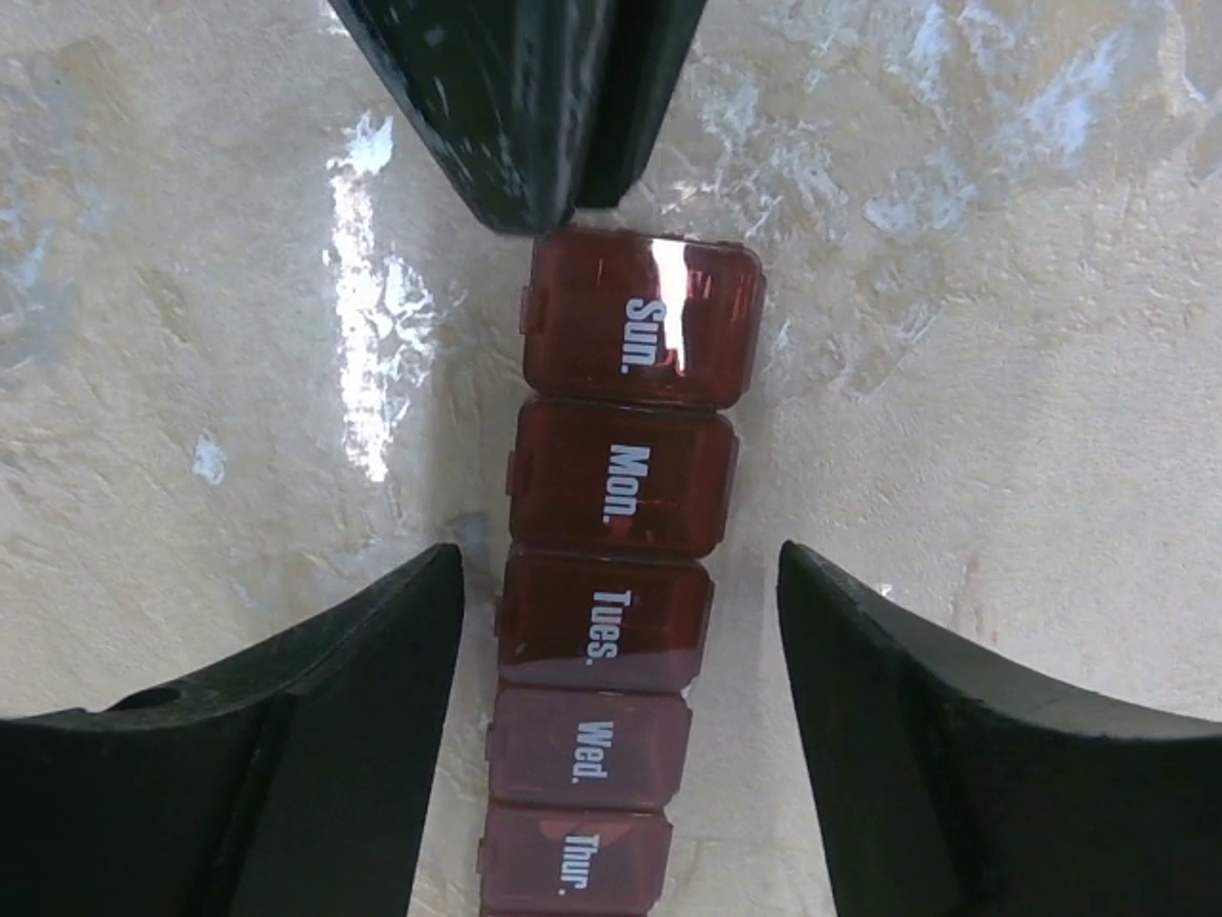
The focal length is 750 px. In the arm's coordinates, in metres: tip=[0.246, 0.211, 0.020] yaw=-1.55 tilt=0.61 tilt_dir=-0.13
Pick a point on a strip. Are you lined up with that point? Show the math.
Strip: pixel (621, 480)
Spot straight below the gripper: (619, 560)
Offset right in the picture ≈ 0.000 m
Offset up in the picture ≈ 0.020 m
Picture right, in the arm's axes = (cos(yaw), sin(yaw)) = (cos(-1.55), sin(-1.55)) = (0.021, -1.000)
Picture up, in the arm's axes = (-sin(yaw), cos(yaw)) = (1.000, 0.021)
Move = offset right · picture right + offset up · picture up = 0.000 · (0.021, -1.000) + 0.020 · (1.000, 0.021) = (0.020, 0.000) m
New position = tip + move = (0.246, 0.211) + (0.020, 0.000) = (0.266, 0.211) m
Length of the move = √(0.020² + 0.000²) = 0.02000 m
Lined up (within 0.02 m)? 0.02000 ≥ 0.02, so no
